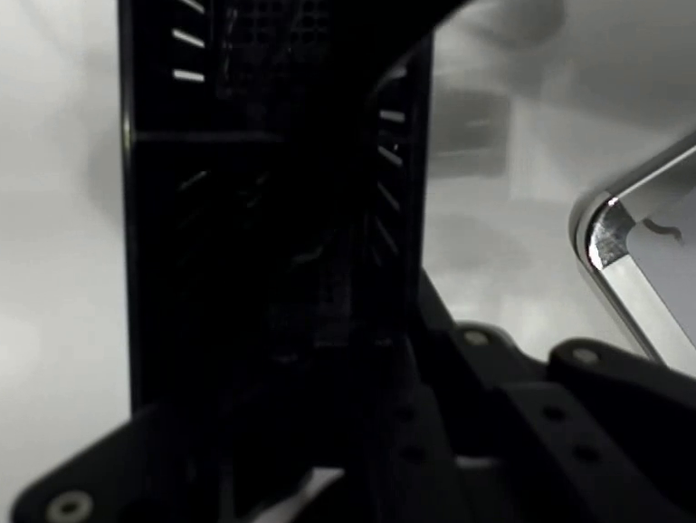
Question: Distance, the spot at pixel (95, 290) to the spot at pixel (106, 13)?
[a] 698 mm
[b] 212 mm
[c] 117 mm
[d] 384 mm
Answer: c

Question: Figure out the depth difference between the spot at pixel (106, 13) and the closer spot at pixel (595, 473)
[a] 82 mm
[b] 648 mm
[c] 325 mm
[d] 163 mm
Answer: d

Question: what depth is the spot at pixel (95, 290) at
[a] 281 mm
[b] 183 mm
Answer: a

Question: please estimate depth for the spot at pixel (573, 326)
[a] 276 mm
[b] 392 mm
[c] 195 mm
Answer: a

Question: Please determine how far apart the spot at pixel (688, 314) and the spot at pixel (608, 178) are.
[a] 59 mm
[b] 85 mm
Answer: a

